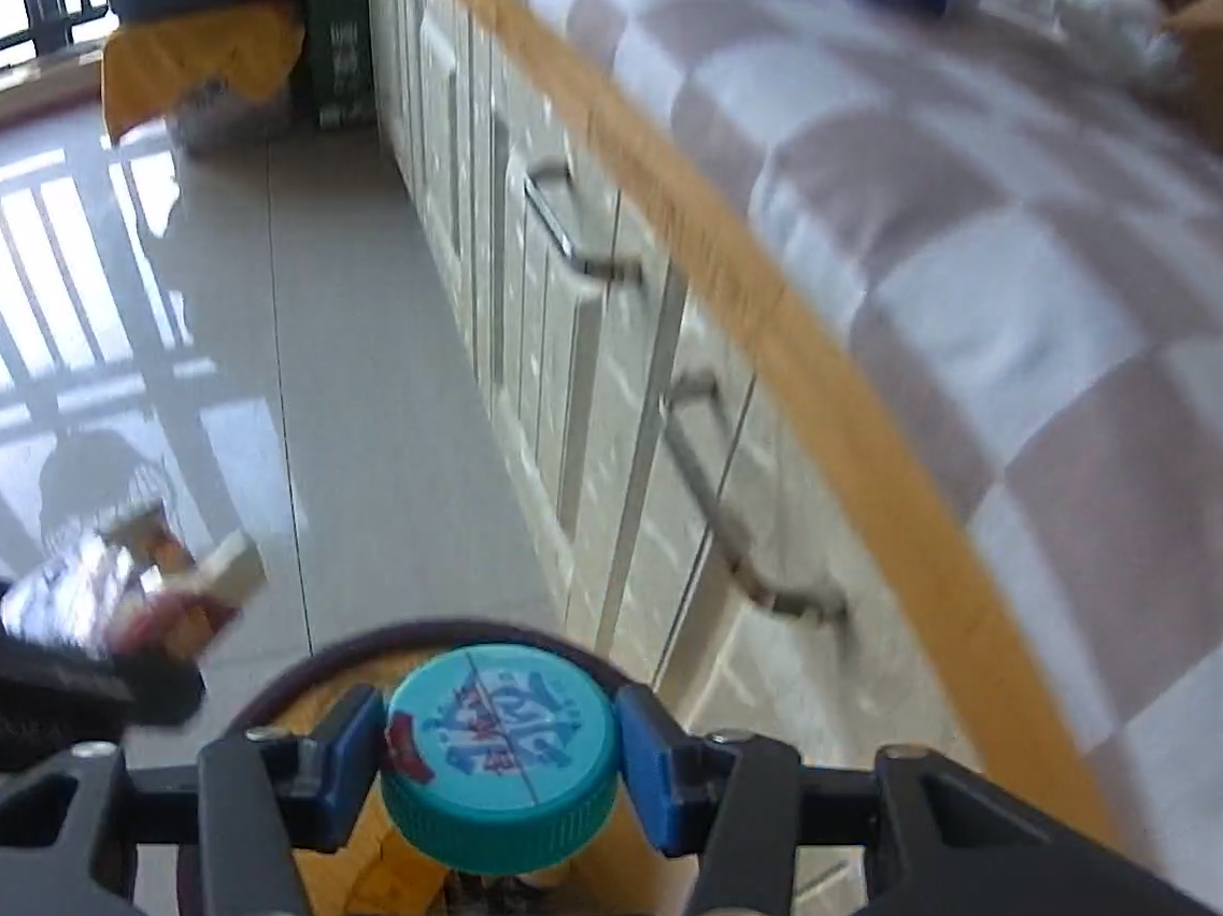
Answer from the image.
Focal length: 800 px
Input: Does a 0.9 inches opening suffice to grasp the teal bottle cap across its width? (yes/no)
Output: No
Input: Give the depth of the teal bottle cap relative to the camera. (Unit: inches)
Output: 5
